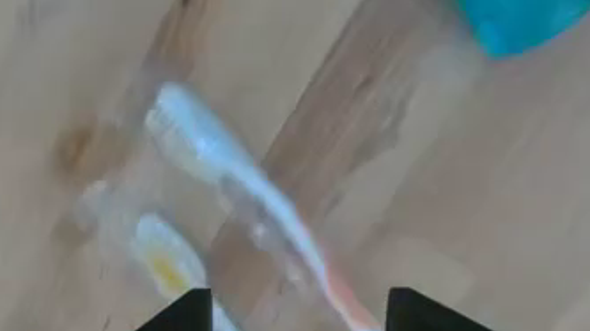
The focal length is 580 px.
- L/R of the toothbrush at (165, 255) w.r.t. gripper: Left.
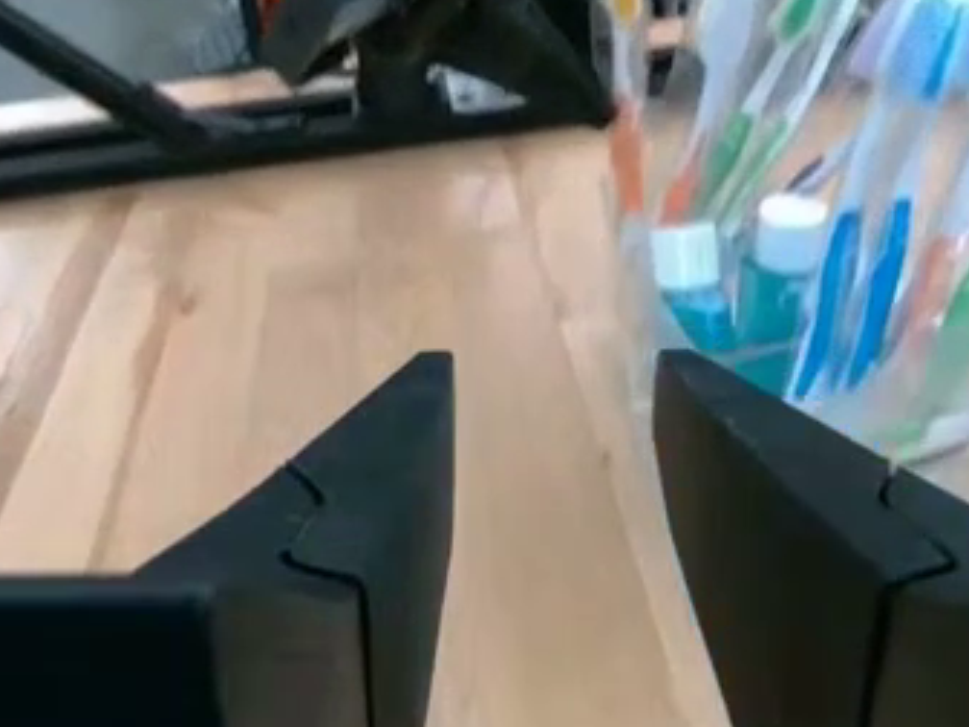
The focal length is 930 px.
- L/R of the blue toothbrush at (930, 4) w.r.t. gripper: Right.
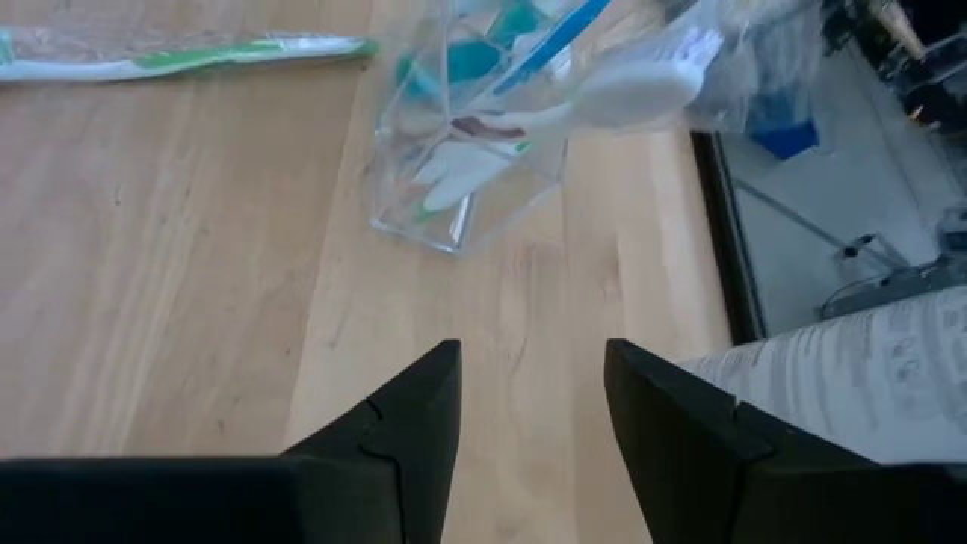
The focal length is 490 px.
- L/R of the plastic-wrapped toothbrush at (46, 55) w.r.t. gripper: Left.
